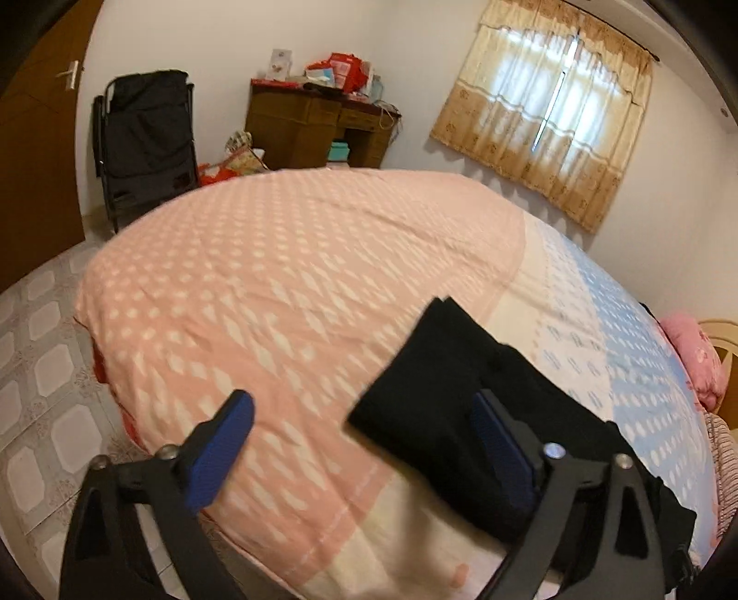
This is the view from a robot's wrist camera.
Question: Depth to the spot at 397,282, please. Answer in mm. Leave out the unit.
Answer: 247

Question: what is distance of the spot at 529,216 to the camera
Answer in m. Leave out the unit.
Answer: 1.081

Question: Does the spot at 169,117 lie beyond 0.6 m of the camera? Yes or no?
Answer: yes

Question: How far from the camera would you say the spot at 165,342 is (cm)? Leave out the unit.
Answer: 13.2

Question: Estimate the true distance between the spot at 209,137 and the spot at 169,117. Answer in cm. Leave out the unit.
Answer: 45.8

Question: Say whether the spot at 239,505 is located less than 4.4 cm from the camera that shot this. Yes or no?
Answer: no

